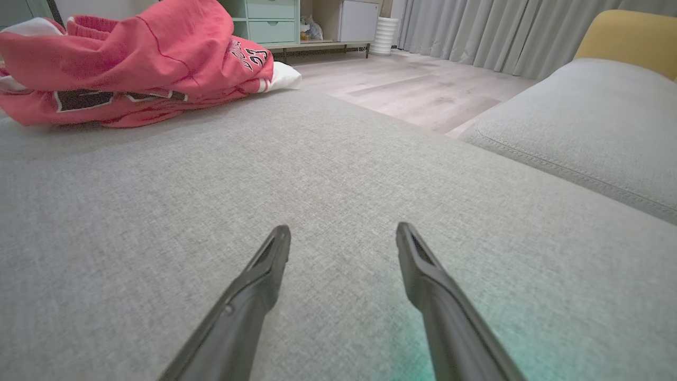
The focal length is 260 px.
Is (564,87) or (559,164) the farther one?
(564,87)

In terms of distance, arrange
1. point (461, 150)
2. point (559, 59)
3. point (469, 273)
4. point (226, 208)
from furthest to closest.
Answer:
1. point (559, 59)
2. point (461, 150)
3. point (226, 208)
4. point (469, 273)

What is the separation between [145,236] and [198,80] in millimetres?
167

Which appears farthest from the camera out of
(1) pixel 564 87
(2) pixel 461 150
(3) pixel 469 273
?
(1) pixel 564 87

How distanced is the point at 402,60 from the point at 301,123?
10.360 feet

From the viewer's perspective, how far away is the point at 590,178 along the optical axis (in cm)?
33.6

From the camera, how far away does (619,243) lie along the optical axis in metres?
0.147

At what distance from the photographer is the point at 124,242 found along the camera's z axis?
125 mm

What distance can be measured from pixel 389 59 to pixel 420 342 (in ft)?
10.854

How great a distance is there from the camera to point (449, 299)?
0.246 feet

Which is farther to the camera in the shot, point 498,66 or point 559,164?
point 498,66

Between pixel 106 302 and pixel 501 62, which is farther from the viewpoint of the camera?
pixel 501 62

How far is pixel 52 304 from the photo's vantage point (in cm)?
10.0

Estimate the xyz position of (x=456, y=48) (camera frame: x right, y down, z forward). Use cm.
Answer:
(140.4, -195.7, 308.4)

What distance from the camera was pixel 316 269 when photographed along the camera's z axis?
11.6 centimetres

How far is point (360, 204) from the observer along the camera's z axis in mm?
155

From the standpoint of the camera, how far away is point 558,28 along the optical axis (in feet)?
7.998

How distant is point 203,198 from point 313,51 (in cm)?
311.9

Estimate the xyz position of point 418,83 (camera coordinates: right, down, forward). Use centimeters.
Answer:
(62.9, -101.7, 206.9)

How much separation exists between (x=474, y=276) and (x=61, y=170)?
0.263 m

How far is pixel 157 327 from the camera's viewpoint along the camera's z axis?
0.309 feet

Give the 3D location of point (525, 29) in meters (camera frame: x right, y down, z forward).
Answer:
(1.928, -1.881, 2.598)

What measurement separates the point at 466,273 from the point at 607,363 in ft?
0.186
